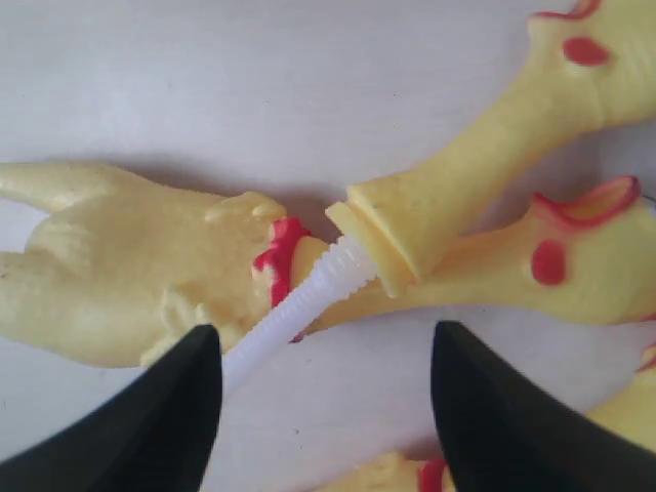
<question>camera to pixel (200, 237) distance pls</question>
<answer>About 20.4cm</answer>
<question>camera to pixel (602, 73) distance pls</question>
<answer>About 16.6cm</answer>
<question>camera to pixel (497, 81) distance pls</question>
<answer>About 21.0cm</answer>
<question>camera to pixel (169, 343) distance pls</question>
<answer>About 18.6cm</answer>
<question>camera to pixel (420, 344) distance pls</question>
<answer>About 23.4cm</answer>
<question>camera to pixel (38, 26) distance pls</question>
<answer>About 28.1cm</answer>
